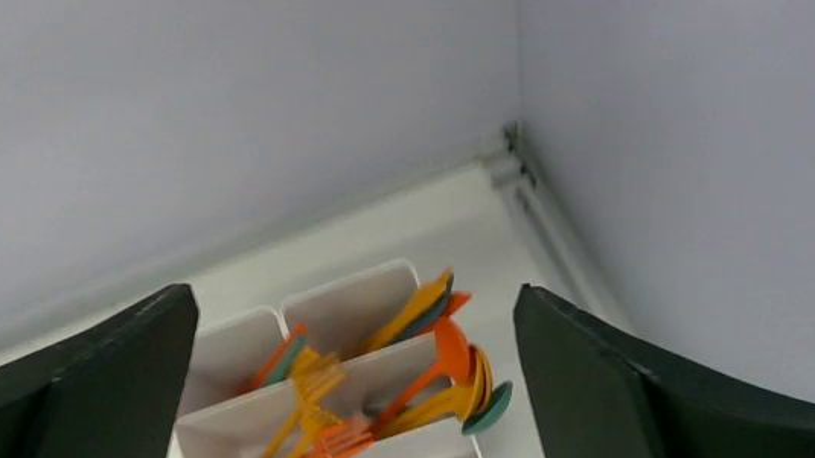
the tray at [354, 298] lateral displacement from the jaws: 0.1 centimetres right
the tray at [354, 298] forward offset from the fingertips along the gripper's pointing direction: 15.4 centimetres
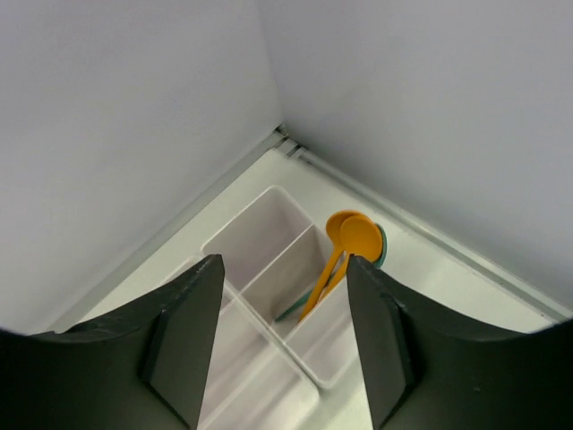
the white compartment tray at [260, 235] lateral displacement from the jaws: 2.5 centimetres left
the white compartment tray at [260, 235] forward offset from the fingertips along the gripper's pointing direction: 13.8 centimetres
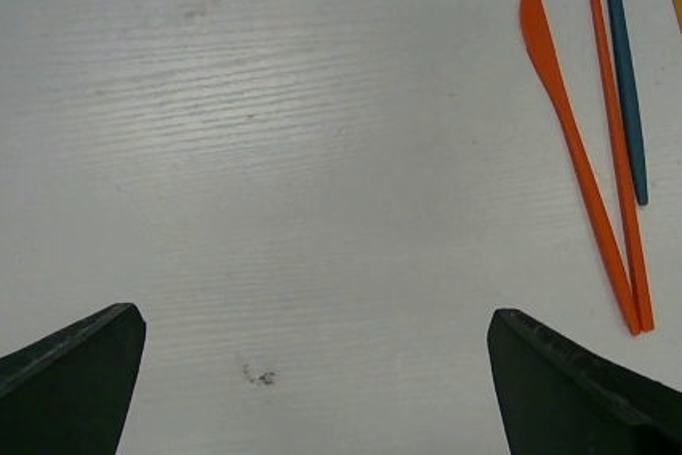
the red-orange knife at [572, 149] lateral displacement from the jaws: 12.2 centimetres right
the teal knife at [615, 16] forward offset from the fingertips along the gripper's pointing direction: 20.8 centimetres
